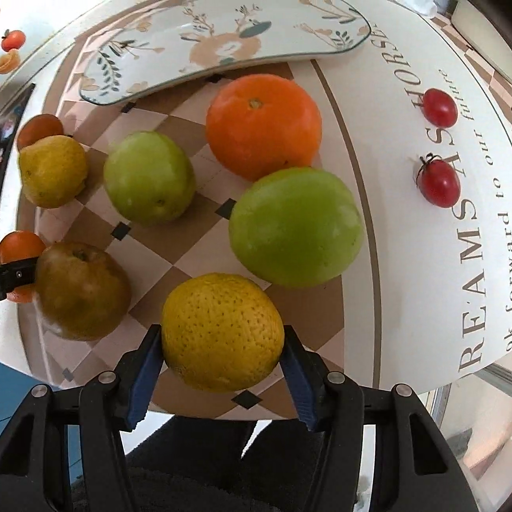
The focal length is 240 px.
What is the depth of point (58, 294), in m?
0.11
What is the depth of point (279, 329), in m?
0.09
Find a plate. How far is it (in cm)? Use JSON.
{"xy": [133, 70], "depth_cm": 16.7}
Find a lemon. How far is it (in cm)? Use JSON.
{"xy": [221, 326], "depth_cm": 8.3}
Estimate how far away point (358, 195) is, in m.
0.12
